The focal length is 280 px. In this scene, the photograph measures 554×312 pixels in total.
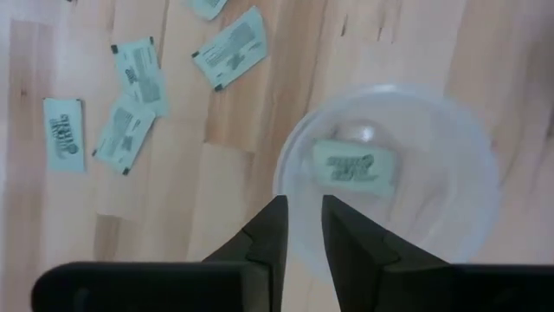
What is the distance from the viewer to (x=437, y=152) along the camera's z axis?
0.214 m

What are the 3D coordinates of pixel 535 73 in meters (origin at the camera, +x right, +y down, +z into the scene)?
(0.186, -0.062, 0.201)

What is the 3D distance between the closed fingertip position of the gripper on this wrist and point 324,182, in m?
0.116

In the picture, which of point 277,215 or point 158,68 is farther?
point 158,68

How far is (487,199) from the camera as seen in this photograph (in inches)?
8.46

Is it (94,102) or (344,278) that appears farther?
(94,102)

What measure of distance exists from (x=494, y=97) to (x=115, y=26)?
0.981 feet

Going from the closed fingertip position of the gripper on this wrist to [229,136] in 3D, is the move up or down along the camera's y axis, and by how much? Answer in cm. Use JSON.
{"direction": "up", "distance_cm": 3.6}

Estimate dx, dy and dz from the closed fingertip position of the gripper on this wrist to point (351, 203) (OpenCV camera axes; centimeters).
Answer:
(4.8, 1.7, 11.6)

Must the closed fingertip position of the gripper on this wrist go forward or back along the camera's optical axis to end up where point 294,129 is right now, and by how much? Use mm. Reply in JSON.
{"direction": "forward", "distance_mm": 112}

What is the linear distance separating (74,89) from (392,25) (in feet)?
0.858

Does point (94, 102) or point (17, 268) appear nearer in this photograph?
point (94, 102)

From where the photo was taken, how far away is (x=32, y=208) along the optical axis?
0.834 ft

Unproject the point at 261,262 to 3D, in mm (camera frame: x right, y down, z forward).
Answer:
(-3, 22, 59)

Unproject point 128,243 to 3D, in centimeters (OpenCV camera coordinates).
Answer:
(-13.3, 7.5, 24.9)

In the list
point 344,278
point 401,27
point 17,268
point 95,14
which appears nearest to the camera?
point 344,278

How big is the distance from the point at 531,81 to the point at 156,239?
1.050ft

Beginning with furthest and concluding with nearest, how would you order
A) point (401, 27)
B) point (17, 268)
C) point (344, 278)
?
point (17, 268) → point (401, 27) → point (344, 278)

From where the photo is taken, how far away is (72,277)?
0.036m

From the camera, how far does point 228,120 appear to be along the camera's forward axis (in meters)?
0.227

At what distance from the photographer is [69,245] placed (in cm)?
25.5

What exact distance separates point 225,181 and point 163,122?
0.071 metres

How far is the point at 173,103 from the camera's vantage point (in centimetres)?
22.9

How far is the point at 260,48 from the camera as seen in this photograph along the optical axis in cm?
21.6

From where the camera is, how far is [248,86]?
222 mm

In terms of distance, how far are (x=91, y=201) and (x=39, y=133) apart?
0.075 m

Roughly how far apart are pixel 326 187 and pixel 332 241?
13.5 cm
